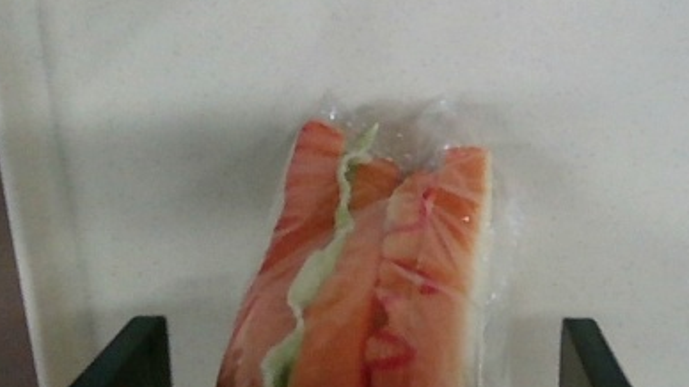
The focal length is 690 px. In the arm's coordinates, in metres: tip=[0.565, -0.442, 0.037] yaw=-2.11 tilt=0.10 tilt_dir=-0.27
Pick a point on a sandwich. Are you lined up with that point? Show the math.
Sandwich: at (364, 343)
Spot straight below the gripper: (371, 330)
Offset right in the picture ≈ 0.002 m
Offset up in the picture ≈ 0.010 m
Picture right, in the arm's axes = (cos(yaw), sin(yaw)) = (cos(-2.11), sin(-2.11)) = (-0.513, -0.858)
Picture up, in the arm's axes = (-sin(yaw), cos(yaw)) = (0.858, -0.513)
Move = offset right × picture right + offset up × picture up = 0.002 × (-0.513, -0.858) + 0.010 × (0.858, -0.513) = (0.008, -0.007) m
New position = tip + move = (0.565, -0.442) + (0.008, -0.007) = (0.573, -0.449) m
Distance to move = √(0.008² + (-0.007)²) = 0.011 m
Lined up (within 0.02 m)? 0.011 < 0.02, so yes
